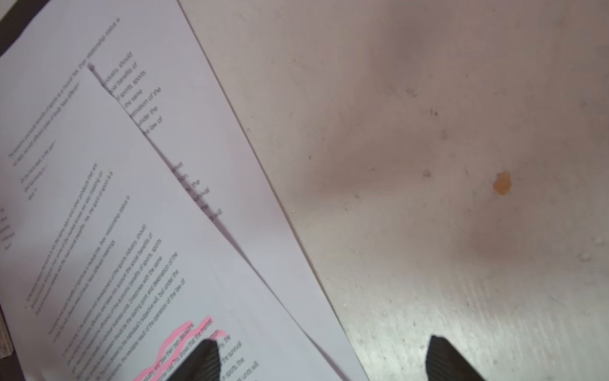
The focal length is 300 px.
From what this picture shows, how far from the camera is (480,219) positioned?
113 mm

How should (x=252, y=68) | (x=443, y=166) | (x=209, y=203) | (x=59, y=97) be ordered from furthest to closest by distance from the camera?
(x=59, y=97), (x=209, y=203), (x=252, y=68), (x=443, y=166)

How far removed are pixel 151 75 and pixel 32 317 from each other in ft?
0.707

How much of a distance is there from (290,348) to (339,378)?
0.027 m

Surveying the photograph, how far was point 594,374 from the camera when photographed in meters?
0.105

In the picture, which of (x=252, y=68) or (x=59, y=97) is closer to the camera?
(x=252, y=68)

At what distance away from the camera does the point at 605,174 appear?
9.6 cm

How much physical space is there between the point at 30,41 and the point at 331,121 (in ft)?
0.708

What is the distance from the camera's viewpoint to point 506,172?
10.8 centimetres

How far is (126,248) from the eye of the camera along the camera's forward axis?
196mm

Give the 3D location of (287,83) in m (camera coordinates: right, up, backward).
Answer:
(-0.007, 0.046, -0.138)

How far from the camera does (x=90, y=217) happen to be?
0.206 metres

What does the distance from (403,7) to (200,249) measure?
147 mm

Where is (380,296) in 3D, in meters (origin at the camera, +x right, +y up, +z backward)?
(0.034, -0.044, -0.134)

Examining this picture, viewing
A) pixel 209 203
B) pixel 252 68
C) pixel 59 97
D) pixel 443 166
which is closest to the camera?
pixel 443 166

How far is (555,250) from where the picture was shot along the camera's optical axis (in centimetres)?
10.5

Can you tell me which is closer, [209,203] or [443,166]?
[443,166]

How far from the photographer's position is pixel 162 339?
194 millimetres

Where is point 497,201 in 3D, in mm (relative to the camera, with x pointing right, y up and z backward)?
(73, -4, -110)

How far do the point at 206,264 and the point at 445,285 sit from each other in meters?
0.122

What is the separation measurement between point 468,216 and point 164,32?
17.1 cm

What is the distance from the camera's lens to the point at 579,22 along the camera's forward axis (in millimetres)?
93

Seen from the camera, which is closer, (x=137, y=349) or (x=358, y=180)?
(x=358, y=180)
